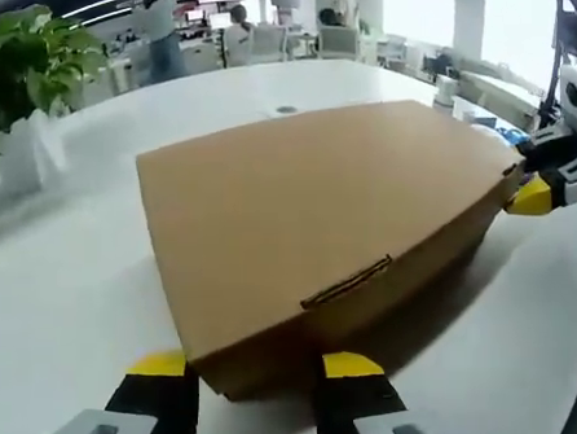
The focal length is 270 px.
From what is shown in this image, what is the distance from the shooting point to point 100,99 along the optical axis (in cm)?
217.5

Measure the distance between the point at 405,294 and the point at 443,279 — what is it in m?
0.086

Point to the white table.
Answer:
(20, 321)

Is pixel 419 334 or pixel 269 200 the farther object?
pixel 419 334

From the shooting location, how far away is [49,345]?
13.7 centimetres

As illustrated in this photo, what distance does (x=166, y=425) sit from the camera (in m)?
0.055

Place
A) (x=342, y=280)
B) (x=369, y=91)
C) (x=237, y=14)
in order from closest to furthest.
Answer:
(x=342, y=280) < (x=369, y=91) < (x=237, y=14)

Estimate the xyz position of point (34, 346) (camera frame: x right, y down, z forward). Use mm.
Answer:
(-205, 105, 132)

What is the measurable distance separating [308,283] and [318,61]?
1.153 metres

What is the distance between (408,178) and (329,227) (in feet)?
0.224

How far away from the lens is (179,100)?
590 millimetres

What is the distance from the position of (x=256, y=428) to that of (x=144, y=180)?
0.534 feet

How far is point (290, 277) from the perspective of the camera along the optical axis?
0.325ft

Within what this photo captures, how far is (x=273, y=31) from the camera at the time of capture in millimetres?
2347

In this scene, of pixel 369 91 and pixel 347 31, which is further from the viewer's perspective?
pixel 347 31

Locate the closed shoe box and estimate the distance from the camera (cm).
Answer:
(324, 236), 11.5 cm

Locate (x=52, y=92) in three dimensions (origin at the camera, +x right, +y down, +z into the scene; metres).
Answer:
(-0.283, -0.164, 0.219)

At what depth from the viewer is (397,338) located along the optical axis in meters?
0.165

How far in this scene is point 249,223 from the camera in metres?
0.120
